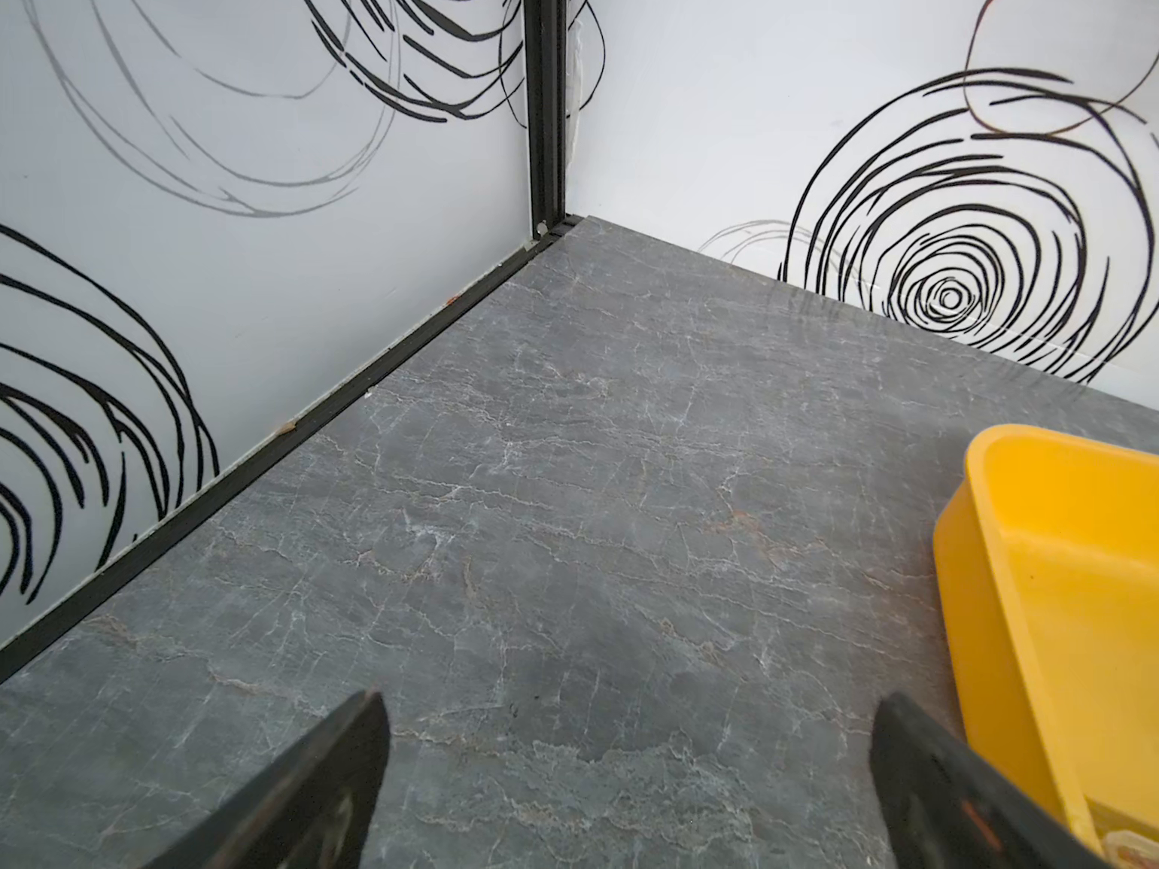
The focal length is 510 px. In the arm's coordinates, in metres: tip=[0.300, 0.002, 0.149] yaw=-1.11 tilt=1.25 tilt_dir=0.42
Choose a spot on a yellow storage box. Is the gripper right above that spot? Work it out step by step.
Yellow storage box: at (1149, 588)
Spot straight below the gripper: (580, 839)
Offset right in the image ≈ 0.331 m
Offset up in the image ≈ 0.115 m
Image right, in the arm's axes = (cos(yaw), sin(yaw)) = (cos(-1.11), sin(-1.11)) = (0.445, -0.896)
Image up, in the arm's axes = (-sin(yaw), cos(yaw)) = (0.896, 0.445)
Move = offset right * image right + offset up * image up = 0.331 * (0.445, -0.896) + 0.115 * (0.896, 0.445) = (0.250, -0.245) m
Target = tip + move = (0.300, 0.002) + (0.250, -0.245) = (0.550, -0.243) m
Distance to move = sqrt(0.250^2 + (-0.245)^2) = 0.350 m
Lined up (within 0.02 m)? 0.350 >= 0.02, so no
